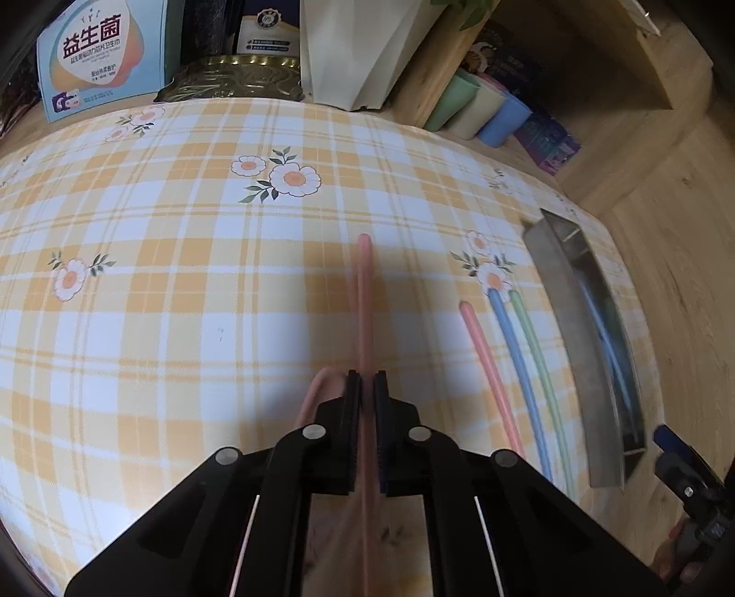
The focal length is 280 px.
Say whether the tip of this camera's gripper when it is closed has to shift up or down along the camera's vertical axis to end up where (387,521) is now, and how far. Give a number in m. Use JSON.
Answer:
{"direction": "down", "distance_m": 0.076}

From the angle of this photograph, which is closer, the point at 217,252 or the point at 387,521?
the point at 387,521

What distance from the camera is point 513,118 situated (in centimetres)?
34.6

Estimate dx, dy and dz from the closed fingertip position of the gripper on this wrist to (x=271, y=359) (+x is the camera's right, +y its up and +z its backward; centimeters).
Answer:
(-4.6, 0.8, -0.2)

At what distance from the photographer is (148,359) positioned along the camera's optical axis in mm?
109

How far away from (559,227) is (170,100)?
1.645 feet

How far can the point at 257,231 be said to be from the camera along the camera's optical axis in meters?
0.16

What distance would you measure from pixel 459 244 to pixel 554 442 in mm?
180

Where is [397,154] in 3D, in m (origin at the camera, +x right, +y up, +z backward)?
(0.031, 0.146, -0.246)

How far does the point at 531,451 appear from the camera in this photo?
15.6 centimetres

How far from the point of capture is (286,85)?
0.985ft

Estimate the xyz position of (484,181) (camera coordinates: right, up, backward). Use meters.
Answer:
(0.138, 0.144, -0.285)

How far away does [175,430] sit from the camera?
0.10m

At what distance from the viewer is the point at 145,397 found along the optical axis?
10.1cm

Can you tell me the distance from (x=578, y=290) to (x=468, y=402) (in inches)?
5.81

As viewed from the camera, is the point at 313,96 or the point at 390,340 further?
the point at 313,96

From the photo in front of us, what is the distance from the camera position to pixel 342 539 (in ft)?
0.34

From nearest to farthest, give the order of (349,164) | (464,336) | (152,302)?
(152,302) < (464,336) < (349,164)

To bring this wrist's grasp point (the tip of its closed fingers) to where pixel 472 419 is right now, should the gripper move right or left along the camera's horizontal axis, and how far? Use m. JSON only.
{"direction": "right", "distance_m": 0.066}

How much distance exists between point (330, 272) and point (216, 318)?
2.75 inches

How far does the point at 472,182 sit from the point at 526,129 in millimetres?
429

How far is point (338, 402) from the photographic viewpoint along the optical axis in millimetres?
98

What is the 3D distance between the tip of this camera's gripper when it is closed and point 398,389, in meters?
0.03

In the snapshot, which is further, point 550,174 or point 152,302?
point 550,174

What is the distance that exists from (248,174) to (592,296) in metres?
0.36

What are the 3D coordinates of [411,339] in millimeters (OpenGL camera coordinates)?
(27, -20, -163)

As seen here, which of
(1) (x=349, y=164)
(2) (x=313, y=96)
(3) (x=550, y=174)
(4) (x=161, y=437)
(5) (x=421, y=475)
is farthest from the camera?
(3) (x=550, y=174)
